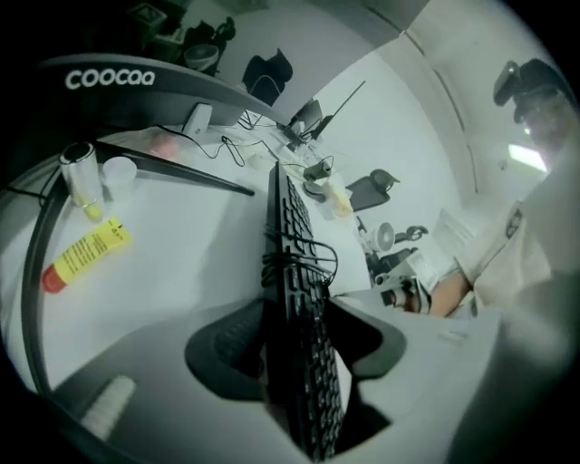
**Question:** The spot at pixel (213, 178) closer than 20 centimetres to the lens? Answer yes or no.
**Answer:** Yes.

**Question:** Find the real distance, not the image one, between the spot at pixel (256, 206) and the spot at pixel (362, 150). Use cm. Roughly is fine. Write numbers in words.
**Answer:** Two hundred sixteen centimetres.

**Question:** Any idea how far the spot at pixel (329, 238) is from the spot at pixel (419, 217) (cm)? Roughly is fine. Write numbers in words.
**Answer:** Two hundred seventy-two centimetres.

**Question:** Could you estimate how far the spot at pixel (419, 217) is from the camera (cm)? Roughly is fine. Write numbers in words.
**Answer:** One hundred ninety-four centimetres.

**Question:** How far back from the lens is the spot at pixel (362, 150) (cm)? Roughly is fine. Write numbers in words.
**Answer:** One hundred seventy centimetres.

